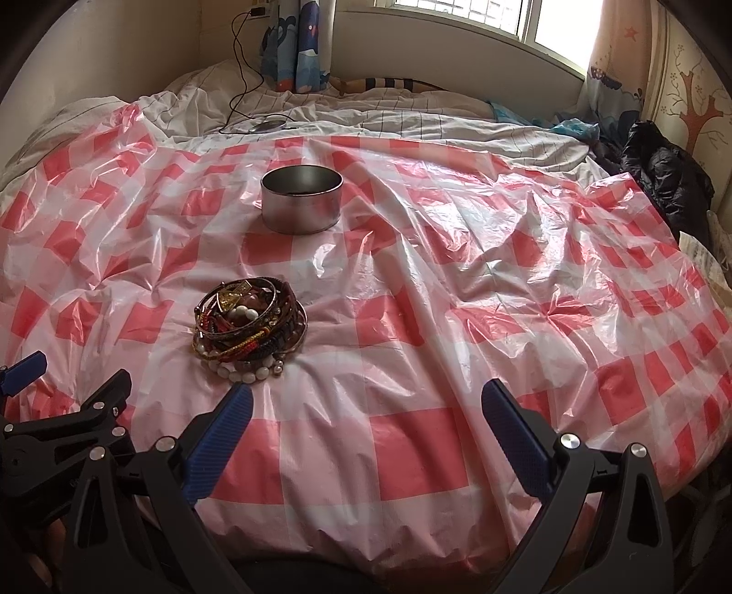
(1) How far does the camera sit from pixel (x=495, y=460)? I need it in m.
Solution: 0.149
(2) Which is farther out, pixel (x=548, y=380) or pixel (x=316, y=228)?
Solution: pixel (x=316, y=228)
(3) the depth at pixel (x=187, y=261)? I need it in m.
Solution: 0.273
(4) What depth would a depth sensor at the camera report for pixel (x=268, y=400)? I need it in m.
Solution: 0.174
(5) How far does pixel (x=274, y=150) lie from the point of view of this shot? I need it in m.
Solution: 0.465
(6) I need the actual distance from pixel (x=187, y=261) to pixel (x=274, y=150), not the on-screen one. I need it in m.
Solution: 0.318
